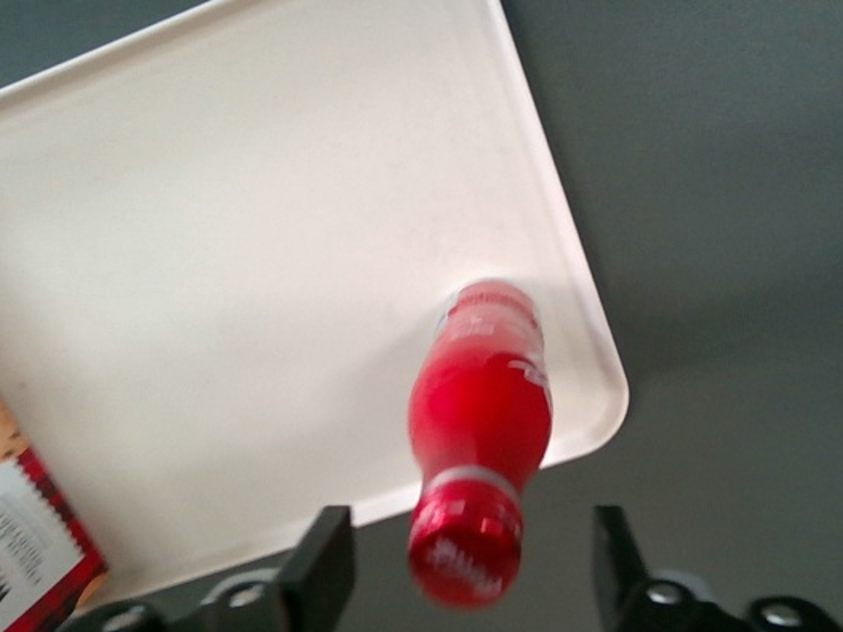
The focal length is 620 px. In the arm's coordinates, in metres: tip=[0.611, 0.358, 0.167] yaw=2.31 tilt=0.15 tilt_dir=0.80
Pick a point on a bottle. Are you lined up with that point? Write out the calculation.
Bottle: pixel (477, 434)
Where the gripper would land: (464, 532)
Gap right in the picture ~ 0.002 m
Gap up in the picture ~ 0.011 m
Picture right, in the arm's axes = (cos(yaw), sin(yaw)) = (cos(2.31), sin(2.31)) = (-0.674, 0.739)
Picture up, in the arm's axes = (-sin(yaw), cos(yaw)) = (-0.739, -0.674)
Move = gap right * picture right + gap up * picture up = 0.002 * (-0.674, 0.739) + 0.011 * (-0.739, -0.674) = (-0.009, -0.006) m
New position = tip + move = (0.611, 0.358) + (-0.009, -0.006) = (0.602, 0.352) m
Distance to move = sqrt((-0.009)**2 + (-0.006)**2) = 0.011 m
Lined up (within 0.02 m)? 0.011 < 0.02, so yes
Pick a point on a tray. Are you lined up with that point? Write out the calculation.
Tray: pixel (272, 256)
Where the gripper would land: (464, 532)
Gap right in the picture ~ -0.105 m
Gap up in the picture ~ 0.043 m
Picture right, in the arm's axes = (cos(yaw), sin(yaw)) = (cos(2.31), sin(2.31)) = (-0.674, 0.739)
Picture up, in the arm's axes = (-sin(yaw), cos(yaw)) = (-0.739, -0.674)
Move = gap right * picture right + gap up * picture up = -0.105 * (-0.674, 0.739) + 0.043 * (-0.739, -0.674) = (0.039, -0.107) m
New position = tip + move = (0.611, 0.358) + (0.039, -0.107) = (0.650, 0.251) m
Distance to move = sqrt(0.039**2 + (-0.107)**2) = 0.114 m
Lined up (within 0.02 m)? 0.114 >= 0.02, so no
